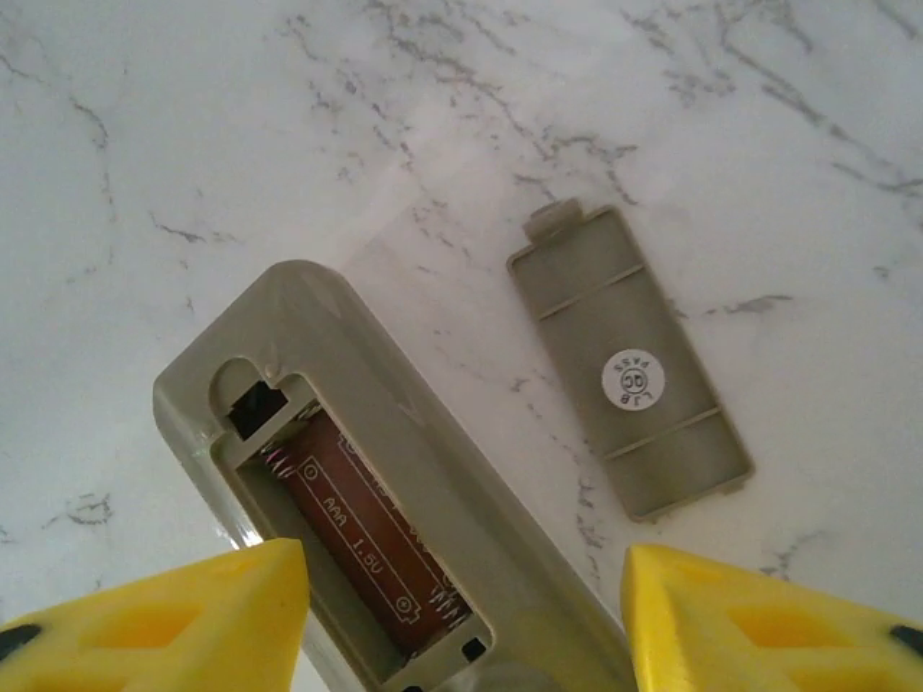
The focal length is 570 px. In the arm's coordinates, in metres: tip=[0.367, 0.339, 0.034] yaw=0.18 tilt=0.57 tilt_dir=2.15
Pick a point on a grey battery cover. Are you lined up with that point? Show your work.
Grey battery cover: at (629, 378)
Going straight down, the gripper lands at: (464, 569)
Offset right in the image ≈ 0.027 m
Offset up in the image ≈ 0.033 m
Image right, in the arm's axes = (cos(yaw), sin(yaw)) = (cos(0.18), sin(0.18)) = (0.984, 0.179)
Image up, in the arm's axes = (-sin(yaw), cos(yaw)) = (-0.179, 0.984)
Move = offset right × image right + offset up × image up = 0.027 × (0.984, 0.179) + 0.033 × (-0.179, 0.984) = (0.021, 0.037) m
Target = tip + move = (0.367, 0.339) + (0.021, 0.037) = (0.388, 0.376) m
Distance to move = √(0.021² + 0.037²) = 0.043 m
Lined up (within 0.02 m)? 0.043 ≥ 0.02, so no
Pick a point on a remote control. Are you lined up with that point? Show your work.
Remote control: at (361, 433)
Going straight down, the gripper lands at: (464, 569)
Offset right in the image ≈ -0.017 m
Offset up in the image ≈ 0.022 m
Image right, in the arm's axes = (cos(yaw), sin(yaw)) = (cos(0.18), sin(0.18)) = (0.984, 0.179)
Image up, in the arm's axes = (-sin(yaw), cos(yaw)) = (-0.179, 0.984)
Move = offset right × image right + offset up × image up = -0.017 × (0.984, 0.179) + 0.022 × (-0.179, 0.984) = (-0.021, 0.019) m
Target = tip + move = (0.367, 0.339) + (-0.021, 0.019) = (0.346, 0.358) m
Distance to move = √((-0.021)² + 0.019²) = 0.028 m
Lined up (within 0.02 m)? 0.028 ≥ 0.02, so no
